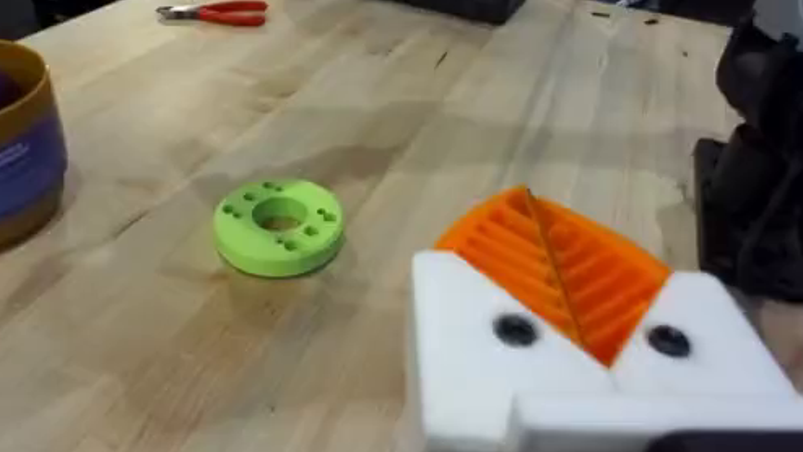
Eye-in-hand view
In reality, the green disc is 85 mm wide.
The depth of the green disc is 428 mm.
